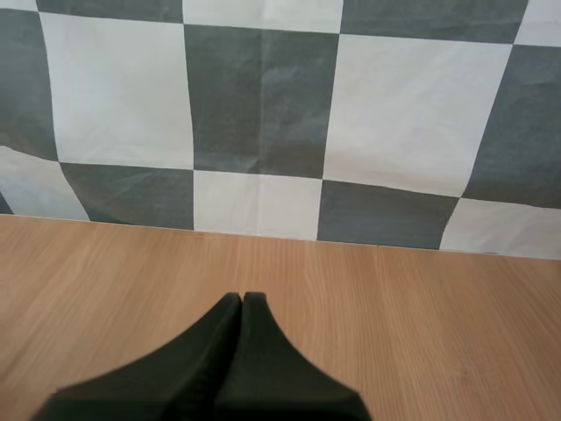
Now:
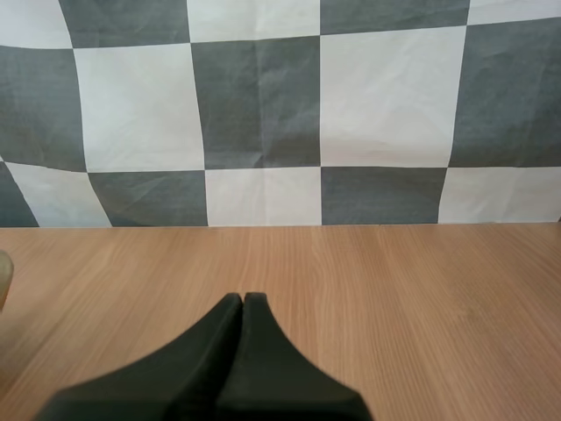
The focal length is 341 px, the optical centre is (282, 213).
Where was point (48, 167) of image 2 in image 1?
[14, 147]
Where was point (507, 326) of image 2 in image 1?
[499, 394]
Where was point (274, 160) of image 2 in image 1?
[272, 167]
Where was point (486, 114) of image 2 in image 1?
[514, 148]
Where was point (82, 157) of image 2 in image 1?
[53, 144]
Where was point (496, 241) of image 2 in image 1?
[497, 280]
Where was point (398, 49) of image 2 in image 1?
[428, 62]
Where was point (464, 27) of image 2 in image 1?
[509, 46]
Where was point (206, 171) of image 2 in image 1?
[195, 171]
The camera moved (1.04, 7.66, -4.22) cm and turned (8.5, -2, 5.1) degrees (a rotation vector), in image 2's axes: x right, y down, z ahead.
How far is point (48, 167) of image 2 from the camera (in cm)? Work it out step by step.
In image 1: (14, 147)
Lens distortion: small
With the camera's turn undone = (14, 147) rotated by (-8.5, 2, -5.1) degrees = (33, 222)
Disparity in y = 222 - 167 = 55 px
Pixels from centre = 222 - 213 = 9 px
Depth = (focal length * move down - pixels from centre * move ahead) / disparity = (341 * 7.66 - 9 * (-4.22)) / 55 = (2612.06 - (-37.98)) / 55 = 2650.04 / 55 = 48.2 cm
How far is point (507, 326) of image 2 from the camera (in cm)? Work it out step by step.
In image 1: (499, 394)
Lens distortion: small
With the camera's turn undone = (499, 394) rotated by (-8.5, 2, -5.1) degrees = (558, 447)
Disparity in y = 447 - 326 = 121 px
Pixels from centre = 447 - 213 = 234 px
Depth = (focal length * move down - pixels from centre * move ahead) / disparity = (341 * 7.66 - 234 * (-4.22)) / 121 = (2612.06 - (-987.48)) / 121 = 3599.54 / 121 = 29.7 cm
